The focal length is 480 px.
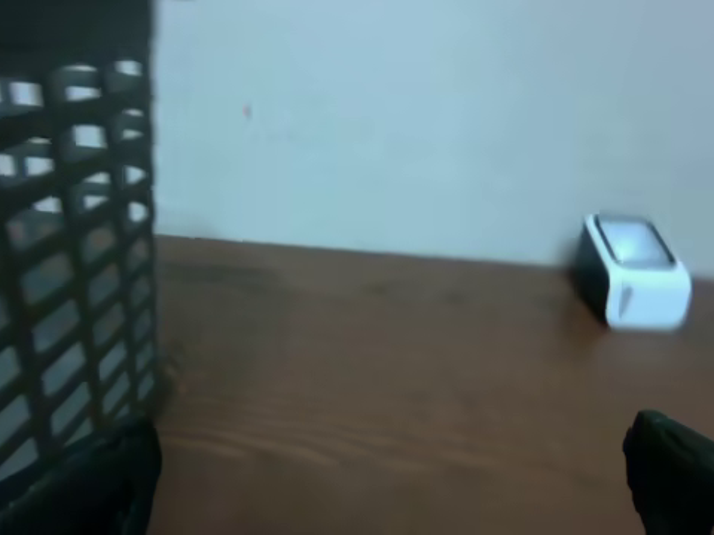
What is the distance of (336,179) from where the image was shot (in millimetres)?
606

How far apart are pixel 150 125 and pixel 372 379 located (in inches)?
9.93

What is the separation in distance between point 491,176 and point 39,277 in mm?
499

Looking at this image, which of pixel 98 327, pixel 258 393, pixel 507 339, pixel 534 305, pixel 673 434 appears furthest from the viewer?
pixel 534 305

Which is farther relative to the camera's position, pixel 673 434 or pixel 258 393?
pixel 258 393

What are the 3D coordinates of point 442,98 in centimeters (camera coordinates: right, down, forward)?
(10.0, -19.6, 55.4)

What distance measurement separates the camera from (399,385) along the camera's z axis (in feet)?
1.306

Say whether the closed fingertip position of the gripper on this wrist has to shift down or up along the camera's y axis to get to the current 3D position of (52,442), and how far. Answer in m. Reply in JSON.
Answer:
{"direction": "down", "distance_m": 0.042}

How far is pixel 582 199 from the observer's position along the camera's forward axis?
1.922ft

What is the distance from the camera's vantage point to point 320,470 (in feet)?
1.043

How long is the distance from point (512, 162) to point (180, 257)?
0.419 meters

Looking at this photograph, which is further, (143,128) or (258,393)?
(258,393)

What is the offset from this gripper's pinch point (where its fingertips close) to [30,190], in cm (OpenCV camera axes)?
(-12.3, -6.2, 8.6)

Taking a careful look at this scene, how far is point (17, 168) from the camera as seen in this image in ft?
0.613

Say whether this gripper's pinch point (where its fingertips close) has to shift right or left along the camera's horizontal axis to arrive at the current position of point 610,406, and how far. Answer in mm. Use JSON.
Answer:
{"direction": "right", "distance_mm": 202}

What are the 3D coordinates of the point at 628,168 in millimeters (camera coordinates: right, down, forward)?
(330, -120, 564)

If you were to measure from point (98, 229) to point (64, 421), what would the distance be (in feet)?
0.289

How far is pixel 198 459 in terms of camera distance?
32.4 cm

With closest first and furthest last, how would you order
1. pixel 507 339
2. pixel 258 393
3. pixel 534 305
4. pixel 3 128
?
pixel 3 128 → pixel 258 393 → pixel 507 339 → pixel 534 305

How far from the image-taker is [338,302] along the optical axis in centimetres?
51.8

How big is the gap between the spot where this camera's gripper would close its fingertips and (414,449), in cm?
26.0

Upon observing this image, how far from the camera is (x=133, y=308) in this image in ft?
0.905

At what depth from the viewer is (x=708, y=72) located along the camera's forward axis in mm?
512

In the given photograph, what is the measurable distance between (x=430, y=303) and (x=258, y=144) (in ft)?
0.940

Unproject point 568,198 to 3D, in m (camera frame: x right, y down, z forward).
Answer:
(0.265, -0.086, 0.586)

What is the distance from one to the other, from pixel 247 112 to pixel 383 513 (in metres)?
0.468

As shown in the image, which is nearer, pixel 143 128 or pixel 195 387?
pixel 143 128
